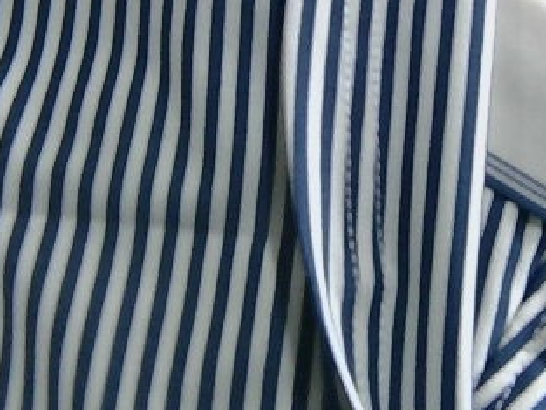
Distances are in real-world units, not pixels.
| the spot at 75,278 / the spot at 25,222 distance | 17 millimetres. |
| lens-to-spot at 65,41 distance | 181 millimetres. |
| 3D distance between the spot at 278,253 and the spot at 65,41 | 67 millimetres. |
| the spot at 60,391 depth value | 169 millimetres. |
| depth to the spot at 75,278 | 173 millimetres. |
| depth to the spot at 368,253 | 162 millimetres. |
